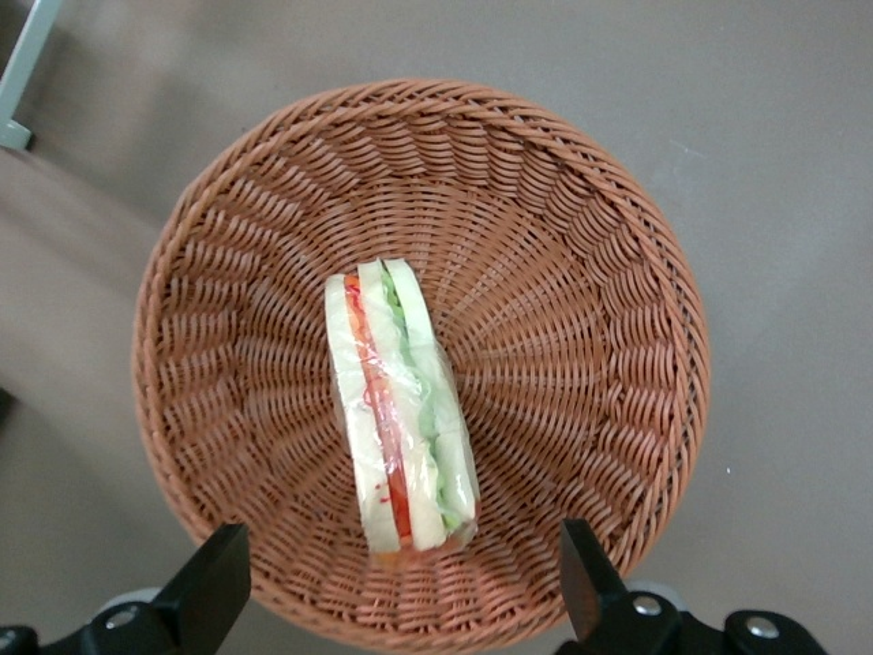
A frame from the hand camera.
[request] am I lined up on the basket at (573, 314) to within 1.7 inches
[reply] no
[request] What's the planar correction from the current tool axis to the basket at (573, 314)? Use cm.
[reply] 8.8 centimetres to the right, 4.1 centimetres up
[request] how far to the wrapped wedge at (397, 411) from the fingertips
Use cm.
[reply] 6.6 centimetres
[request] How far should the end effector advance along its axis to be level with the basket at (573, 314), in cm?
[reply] 14.3 centimetres
